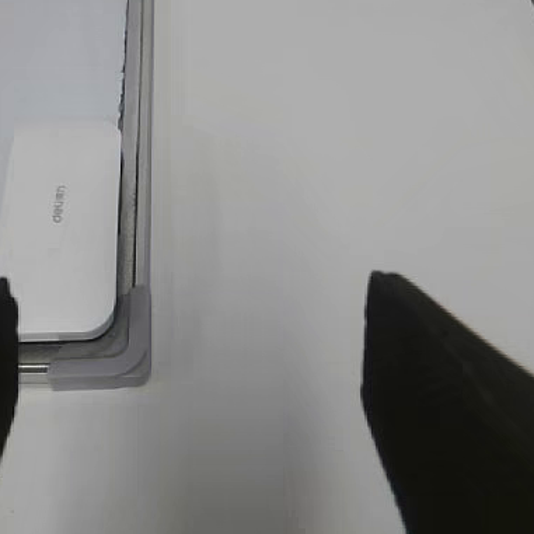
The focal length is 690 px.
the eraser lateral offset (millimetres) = left 62
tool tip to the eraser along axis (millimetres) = 212
